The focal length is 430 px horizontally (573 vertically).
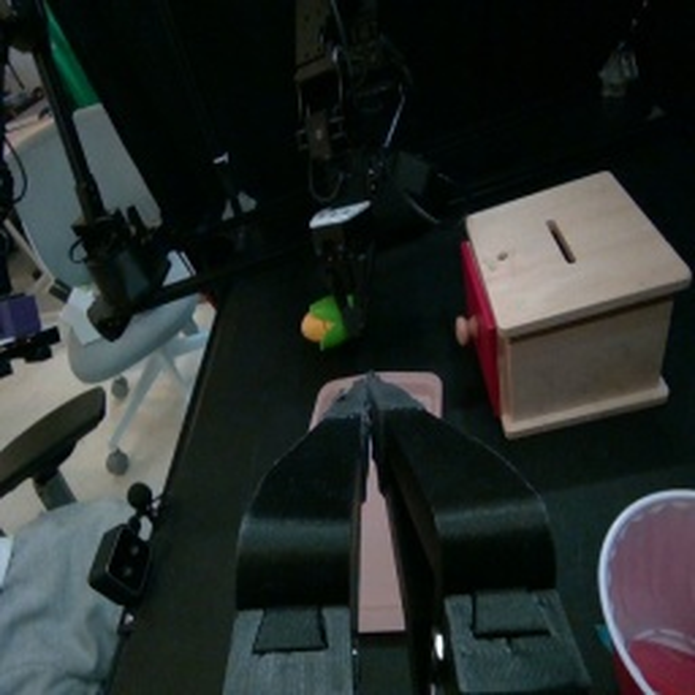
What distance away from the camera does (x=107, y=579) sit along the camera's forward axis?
422 millimetres

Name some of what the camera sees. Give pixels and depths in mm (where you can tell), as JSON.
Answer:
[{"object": "plate", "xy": [381, 566]}, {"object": "distant corn", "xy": [327, 324], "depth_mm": 552}]

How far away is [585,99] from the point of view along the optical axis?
0.819 meters

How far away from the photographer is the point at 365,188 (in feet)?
1.565

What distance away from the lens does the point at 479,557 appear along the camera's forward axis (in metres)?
0.057

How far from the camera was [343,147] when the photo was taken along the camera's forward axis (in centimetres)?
48.4

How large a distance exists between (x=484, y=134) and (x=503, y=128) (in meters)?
0.037

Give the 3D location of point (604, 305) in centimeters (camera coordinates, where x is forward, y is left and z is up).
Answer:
(36.3, -21.8, 2.6)

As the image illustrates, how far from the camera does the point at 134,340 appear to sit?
1295mm

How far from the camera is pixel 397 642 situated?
0.349 m

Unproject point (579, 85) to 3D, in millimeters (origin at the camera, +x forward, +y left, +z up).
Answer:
(819, -446, 378)

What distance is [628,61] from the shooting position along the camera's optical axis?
0.779 metres
